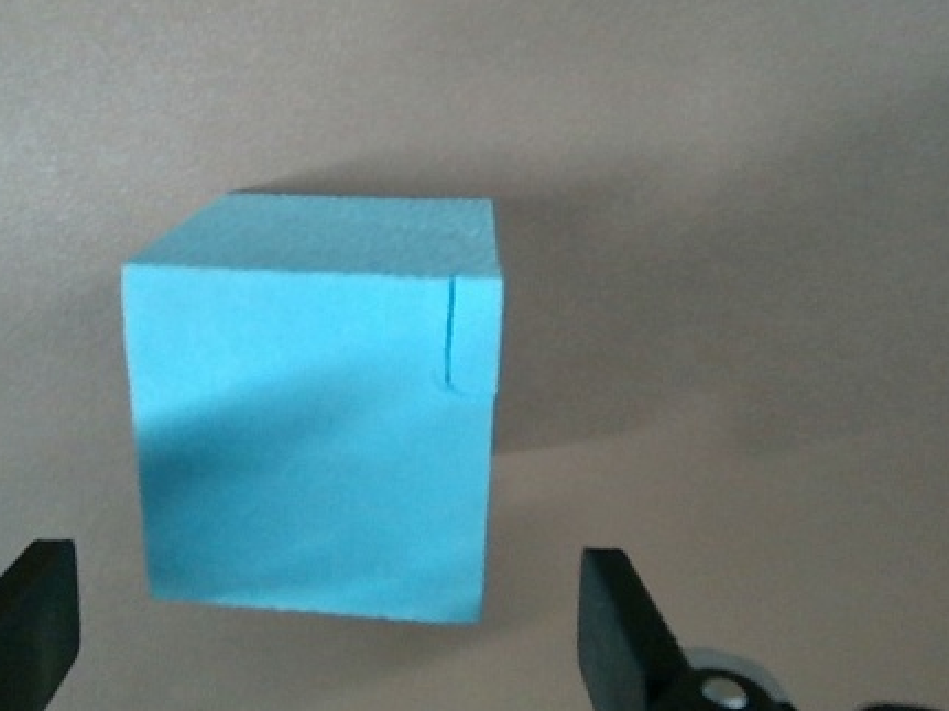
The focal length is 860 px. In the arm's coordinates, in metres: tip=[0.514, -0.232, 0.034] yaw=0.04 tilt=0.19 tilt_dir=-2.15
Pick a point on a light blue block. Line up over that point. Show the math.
Light blue block: pixel (315, 335)
Spot straight below the gripper: (359, 486)
Error right in the image ~ 0.003 m
Error up in the image ~ 0.059 m
Image right, in the arm's axes = (cos(yaw), sin(yaw)) = (cos(0.04), sin(0.04)) = (0.999, 0.040)
Image up, in the arm's axes = (-sin(yaw), cos(yaw)) = (-0.040, 0.999)
Move = error right * image right + error up * image up = 0.003 * (0.999, 0.040) + 0.059 * (-0.040, 0.999) = (0.001, 0.059) m
New position = tip + move = (0.514, -0.232) + (0.001, 0.059) = (0.515, -0.173) m
Length of the move = sqrt(0.001**2 + 0.059**2) = 0.059 m
Lined up to begin with (within 0.02 m)? 0.059 >= 0.02, so no
